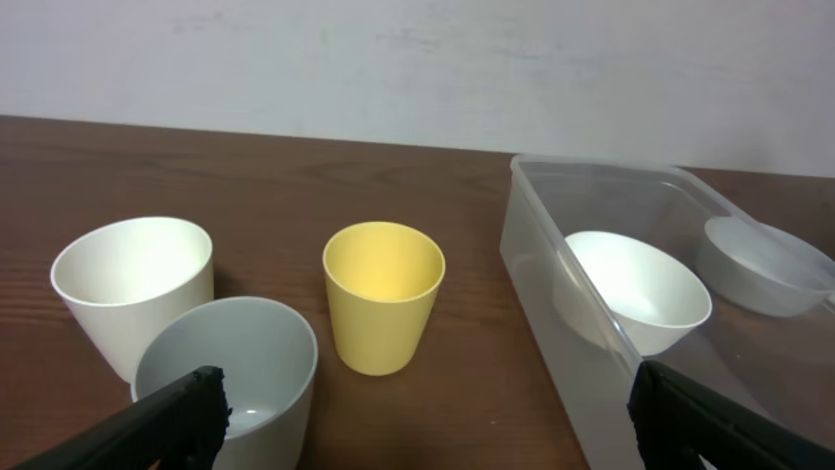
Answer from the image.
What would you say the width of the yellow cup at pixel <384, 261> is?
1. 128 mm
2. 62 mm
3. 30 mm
2
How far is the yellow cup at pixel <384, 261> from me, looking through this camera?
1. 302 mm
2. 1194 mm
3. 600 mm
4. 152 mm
1
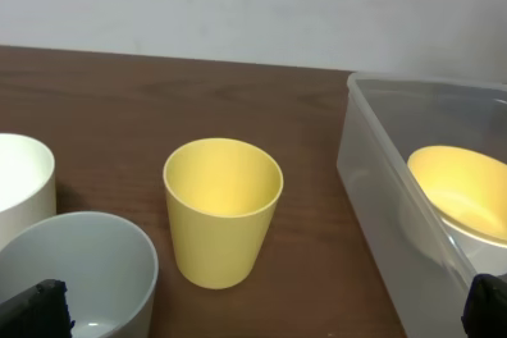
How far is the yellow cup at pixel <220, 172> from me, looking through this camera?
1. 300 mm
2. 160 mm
1
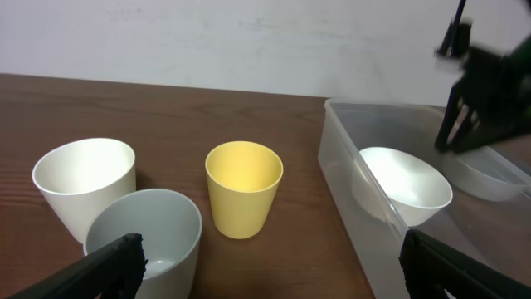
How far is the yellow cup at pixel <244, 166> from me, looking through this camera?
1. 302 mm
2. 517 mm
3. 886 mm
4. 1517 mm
1
